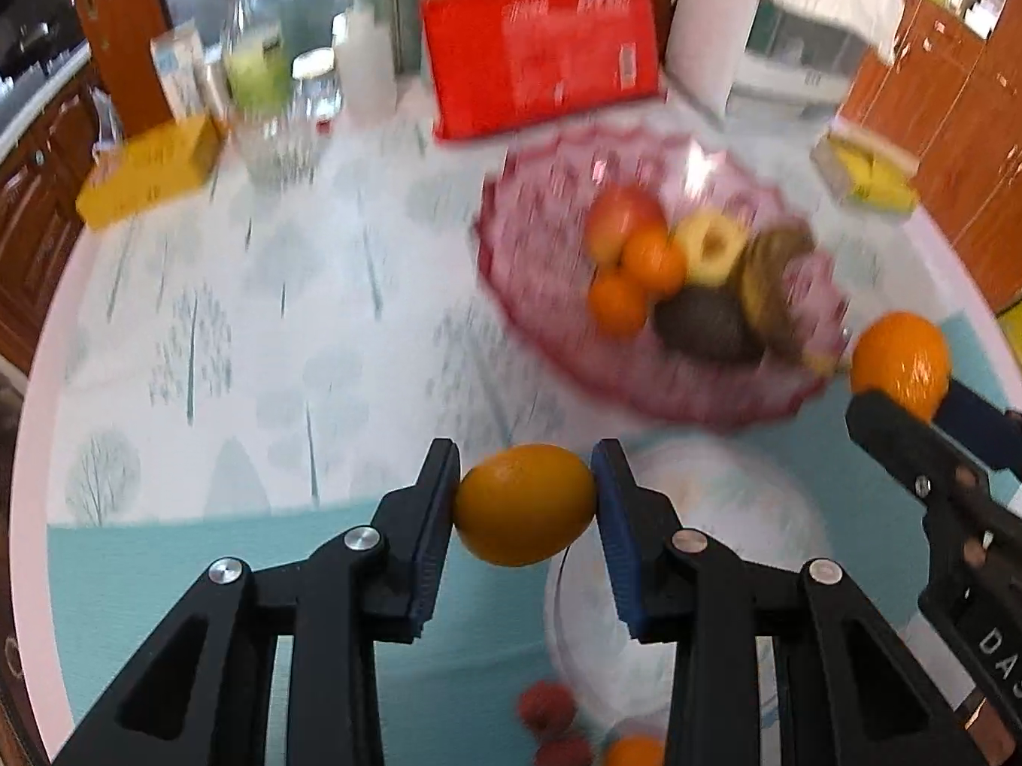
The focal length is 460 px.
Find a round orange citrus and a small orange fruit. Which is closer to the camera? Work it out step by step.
Round orange citrus: pixel (526, 501), depth: about 10.1 cm
Small orange fruit: pixel (614, 297), depth: about 29.6 cm
Comparison: 10.1 < 29.6
Closer to the camera: round orange citrus
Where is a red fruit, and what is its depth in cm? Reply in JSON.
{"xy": [547, 703], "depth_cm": 18.3}
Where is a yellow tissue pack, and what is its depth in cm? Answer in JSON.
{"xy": [167, 161], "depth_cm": 36.3}
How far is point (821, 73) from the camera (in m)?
0.423
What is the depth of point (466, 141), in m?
0.449
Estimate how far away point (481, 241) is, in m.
0.283
